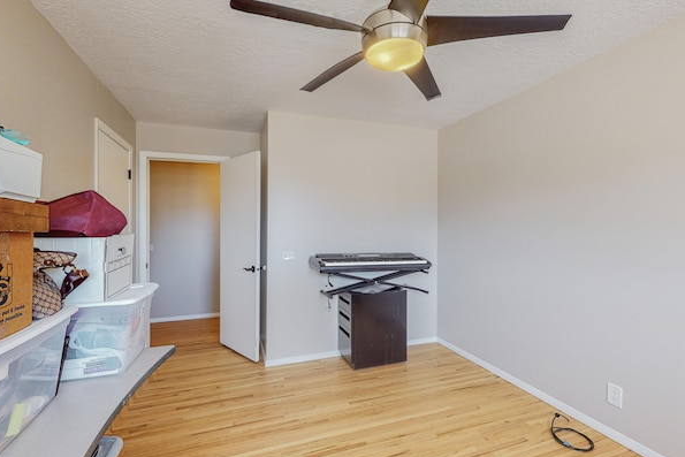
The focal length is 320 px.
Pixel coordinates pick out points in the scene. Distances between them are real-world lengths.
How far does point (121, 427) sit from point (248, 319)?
50.4 inches

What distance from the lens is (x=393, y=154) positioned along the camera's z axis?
356 centimetres

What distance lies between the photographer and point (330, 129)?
3303mm

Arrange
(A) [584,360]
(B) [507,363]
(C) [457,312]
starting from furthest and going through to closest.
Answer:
(C) [457,312]
(B) [507,363]
(A) [584,360]

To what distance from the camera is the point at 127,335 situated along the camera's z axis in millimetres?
1309

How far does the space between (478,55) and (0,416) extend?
2.75 m

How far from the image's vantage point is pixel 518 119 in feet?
9.00

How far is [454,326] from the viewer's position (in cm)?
349

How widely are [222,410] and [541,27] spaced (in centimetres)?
294

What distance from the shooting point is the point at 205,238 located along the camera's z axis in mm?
4621

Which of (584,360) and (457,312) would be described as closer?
(584,360)

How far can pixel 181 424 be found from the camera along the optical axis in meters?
2.16

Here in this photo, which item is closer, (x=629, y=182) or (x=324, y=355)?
(x=629, y=182)

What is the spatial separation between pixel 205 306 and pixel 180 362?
1.56m

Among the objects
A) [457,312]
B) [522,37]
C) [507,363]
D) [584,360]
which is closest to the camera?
[522,37]

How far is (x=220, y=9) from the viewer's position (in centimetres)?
164

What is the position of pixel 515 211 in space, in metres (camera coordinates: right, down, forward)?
(1.48, -0.15, 2.79)

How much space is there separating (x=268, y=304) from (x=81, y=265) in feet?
6.52

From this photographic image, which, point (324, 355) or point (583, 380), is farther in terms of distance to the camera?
point (324, 355)

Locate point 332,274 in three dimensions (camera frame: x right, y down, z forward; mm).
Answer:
(-104, 446, 3121)

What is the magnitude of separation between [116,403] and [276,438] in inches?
49.4

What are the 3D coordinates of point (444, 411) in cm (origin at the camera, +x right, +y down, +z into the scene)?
(75, 134, 237)

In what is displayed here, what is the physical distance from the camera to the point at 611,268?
212 cm
